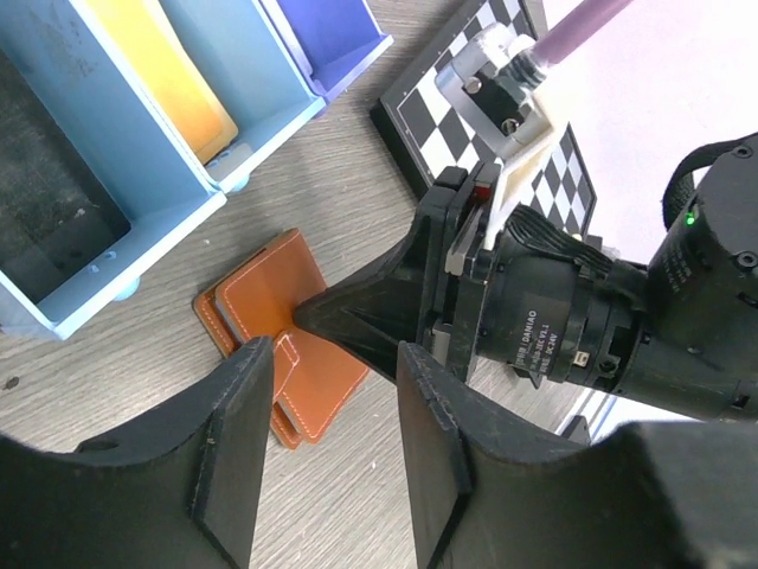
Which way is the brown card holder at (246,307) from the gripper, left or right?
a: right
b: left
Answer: b: left
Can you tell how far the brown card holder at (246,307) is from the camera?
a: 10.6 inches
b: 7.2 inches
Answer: a: 10.6 inches
